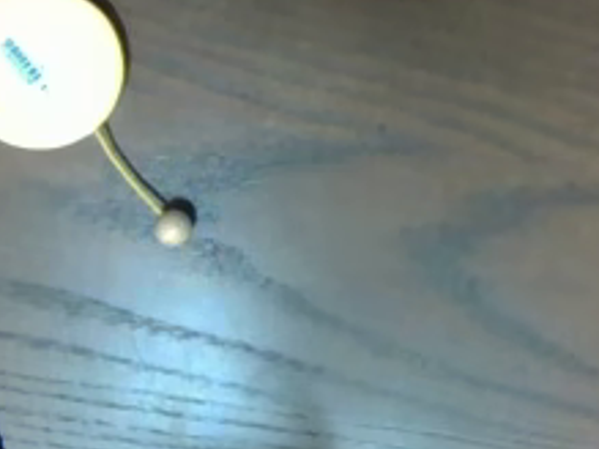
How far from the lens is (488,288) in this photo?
0.991ft

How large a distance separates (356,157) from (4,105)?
110mm

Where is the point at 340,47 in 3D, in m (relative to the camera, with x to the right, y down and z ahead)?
(0.014, -0.057, 0.285)

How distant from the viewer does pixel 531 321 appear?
30.5 centimetres

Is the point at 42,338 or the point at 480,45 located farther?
the point at 42,338

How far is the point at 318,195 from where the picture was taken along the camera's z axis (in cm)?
29.5

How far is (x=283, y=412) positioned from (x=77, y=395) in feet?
0.221

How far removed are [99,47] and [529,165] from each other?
0.143 meters

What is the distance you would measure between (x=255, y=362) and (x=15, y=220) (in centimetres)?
9.0

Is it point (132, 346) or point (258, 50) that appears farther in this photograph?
point (132, 346)

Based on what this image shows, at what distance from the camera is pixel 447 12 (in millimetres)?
282

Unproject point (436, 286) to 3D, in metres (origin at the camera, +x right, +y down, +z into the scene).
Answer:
(0.047, 0.020, 0.302)

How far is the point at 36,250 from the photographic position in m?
0.299

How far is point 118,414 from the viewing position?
311 mm

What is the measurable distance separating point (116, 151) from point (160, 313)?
0.055m

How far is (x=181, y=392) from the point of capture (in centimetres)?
30.9

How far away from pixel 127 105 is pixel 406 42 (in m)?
0.092

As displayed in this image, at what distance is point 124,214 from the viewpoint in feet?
0.973

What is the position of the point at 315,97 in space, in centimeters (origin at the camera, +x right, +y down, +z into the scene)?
(0.6, -4.2, 28.8)

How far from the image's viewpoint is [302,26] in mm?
283
